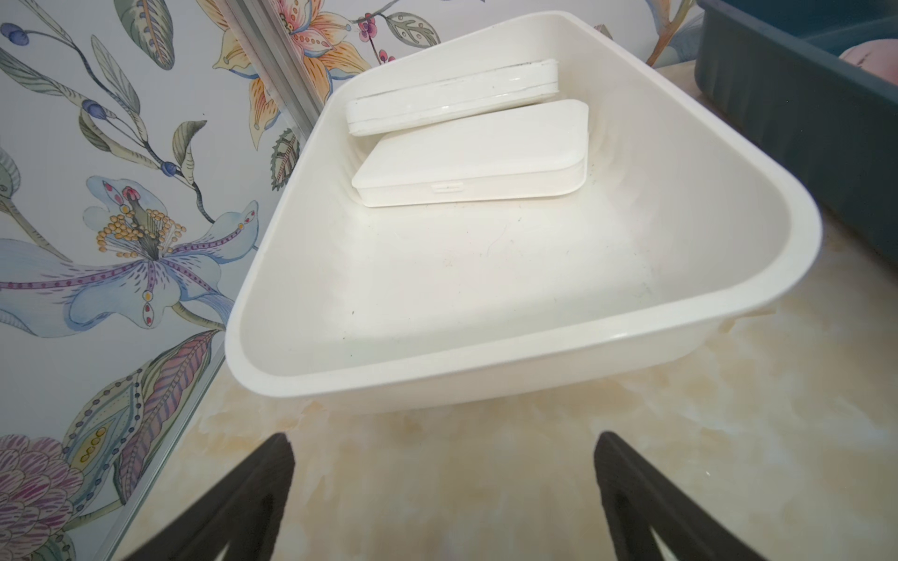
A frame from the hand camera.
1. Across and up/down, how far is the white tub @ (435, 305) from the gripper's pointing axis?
The alignment correction needed for the white tub @ (435, 305) in gripper coordinates is 0.7 cm left and 2.5 cm down.
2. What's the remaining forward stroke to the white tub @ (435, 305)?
Estimated 11.7 cm.
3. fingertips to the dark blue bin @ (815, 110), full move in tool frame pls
You'd move 19.1 cm right, 8.5 cm up and 11.8 cm forward.
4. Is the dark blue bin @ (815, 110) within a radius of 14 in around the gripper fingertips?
yes
